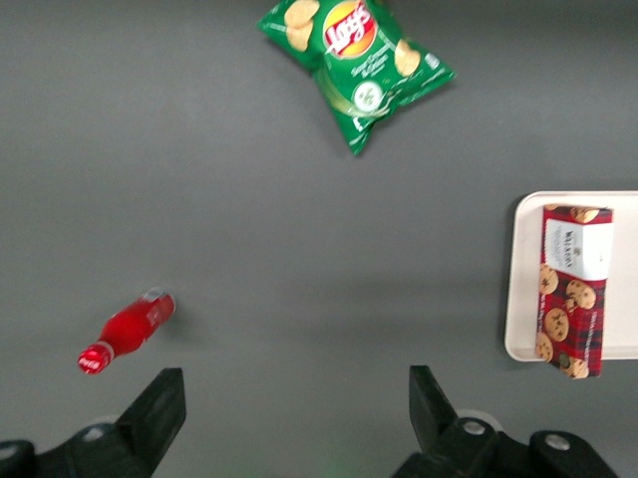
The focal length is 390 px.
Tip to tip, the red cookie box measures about 23.2cm.
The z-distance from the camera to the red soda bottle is 44.7cm.
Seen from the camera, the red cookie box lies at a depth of 51.1cm.
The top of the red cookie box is 9.9cm above the table.
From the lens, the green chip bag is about 45.8cm away.
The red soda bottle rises 18.3cm from the table.
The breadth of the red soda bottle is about 5.0cm.
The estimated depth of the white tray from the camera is 61.8cm.
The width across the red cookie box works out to 9.4cm.
